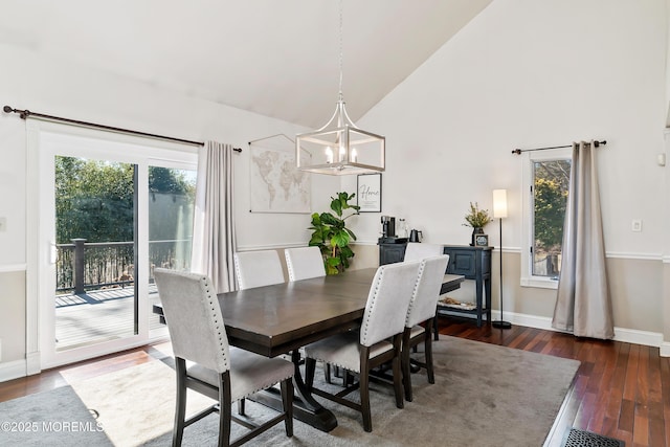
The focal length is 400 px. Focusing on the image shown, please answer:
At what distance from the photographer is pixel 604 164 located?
14.3 ft

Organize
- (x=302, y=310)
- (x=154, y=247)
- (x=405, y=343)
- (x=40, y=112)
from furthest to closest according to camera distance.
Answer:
(x=154, y=247) → (x=40, y=112) → (x=405, y=343) → (x=302, y=310)

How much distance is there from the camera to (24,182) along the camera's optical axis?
338 centimetres

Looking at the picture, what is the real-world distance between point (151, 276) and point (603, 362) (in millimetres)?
4576

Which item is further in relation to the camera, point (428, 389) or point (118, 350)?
point (118, 350)

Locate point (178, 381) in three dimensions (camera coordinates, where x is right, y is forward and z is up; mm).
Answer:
(-886, 2264, -895)

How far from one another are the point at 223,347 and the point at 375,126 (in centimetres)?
483

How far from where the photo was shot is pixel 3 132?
3.26 meters

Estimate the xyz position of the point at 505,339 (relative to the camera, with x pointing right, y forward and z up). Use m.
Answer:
(1.87, 4.39, -1.28)

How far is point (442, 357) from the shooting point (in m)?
3.79

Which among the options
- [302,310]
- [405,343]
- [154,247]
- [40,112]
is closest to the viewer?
[302,310]

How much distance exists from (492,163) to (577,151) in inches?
37.8

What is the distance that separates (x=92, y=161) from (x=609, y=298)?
549 centimetres

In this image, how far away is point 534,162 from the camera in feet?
16.1

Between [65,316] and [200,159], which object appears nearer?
[65,316]

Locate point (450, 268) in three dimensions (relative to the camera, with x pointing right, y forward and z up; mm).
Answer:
(1476, 5102, -574)

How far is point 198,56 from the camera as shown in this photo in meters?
4.04

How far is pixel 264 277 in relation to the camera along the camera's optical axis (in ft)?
11.2

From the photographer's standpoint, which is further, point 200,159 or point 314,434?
point 200,159

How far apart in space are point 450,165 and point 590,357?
9.13ft

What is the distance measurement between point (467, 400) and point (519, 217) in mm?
2804

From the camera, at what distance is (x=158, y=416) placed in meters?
2.68

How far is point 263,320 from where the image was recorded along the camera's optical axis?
2.18m
